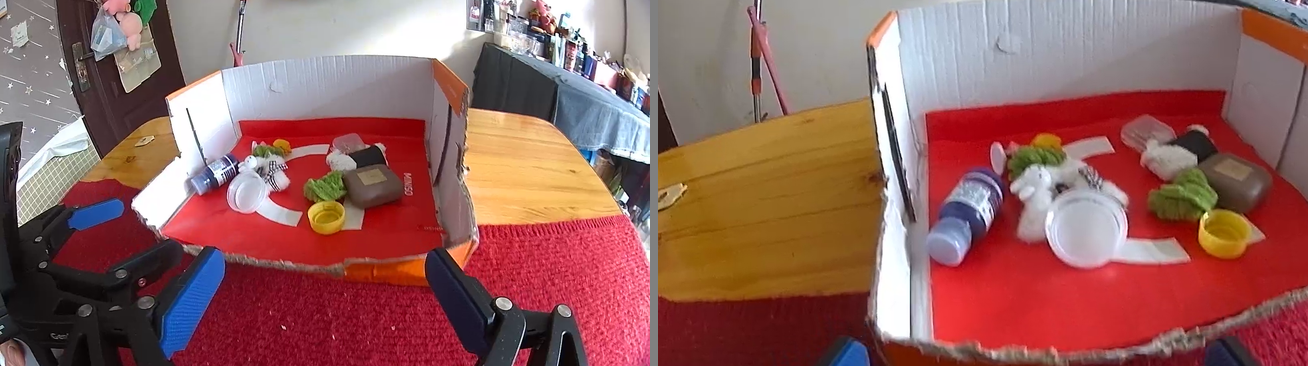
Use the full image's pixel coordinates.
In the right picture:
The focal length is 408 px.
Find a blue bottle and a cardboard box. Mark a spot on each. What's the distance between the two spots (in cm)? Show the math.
Blue bottle: pixel (967, 216), depth ~ 20.7 cm
Cardboard box: pixel (903, 347), depth ~ 12.3 cm
Difference across the image ~ 4.5 cm
Depth difference = 20.7 - 12.3 = 8.4 cm
Total distance = sqrt(difference across the image**2 + depth difference**2) = sqrt(4.5**2 + 8.4**2) = 9.5 cm
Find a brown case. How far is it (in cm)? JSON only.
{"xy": [1236, 182], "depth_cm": 23.1}
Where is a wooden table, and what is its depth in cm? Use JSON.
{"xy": [736, 214], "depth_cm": 25.5}
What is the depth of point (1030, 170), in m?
0.229
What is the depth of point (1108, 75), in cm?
30.1
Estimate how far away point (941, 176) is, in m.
0.270
